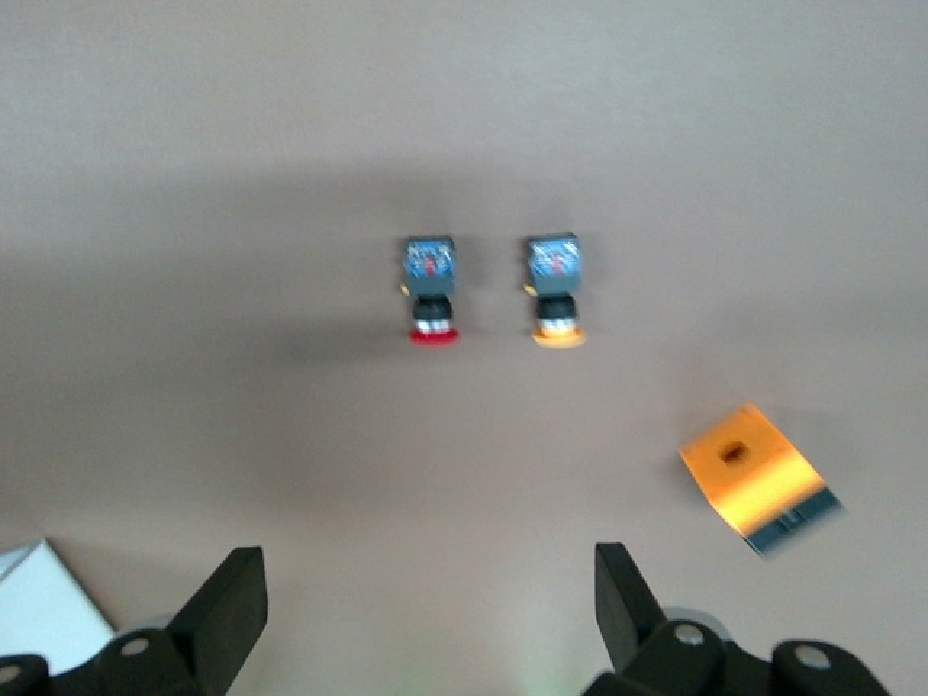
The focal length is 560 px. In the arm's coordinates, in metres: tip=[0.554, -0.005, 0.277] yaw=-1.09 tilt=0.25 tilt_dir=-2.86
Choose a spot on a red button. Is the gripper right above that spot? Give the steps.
Red button: pixel (431, 299)
Going straight down, the gripper lands at: (467, 298)
Error right in the image ≈ -0.025 m
Error up in the image ≈ 0.005 m
Image right, in the arm's axes = (cos(yaw), sin(yaw)) = (cos(-1.09), sin(-1.09)) = (0.462, -0.887)
Image up, in the arm's axes = (-sin(yaw), cos(yaw)) = (0.887, 0.462)
Move = error right × image right + error up × image up = -0.025 × (0.462, -0.887) + 0.005 × (0.887, 0.462) = (-0.007, 0.024) m
Goal = tip + move = (0.554, -0.005) + (-0.007, 0.024) = (0.547, 0.019) m
Distance to move = √((-0.007)² + 0.024²) = 0.025 m
Lined up (within 0.02 m)? 0.025 ≥ 0.02, so no
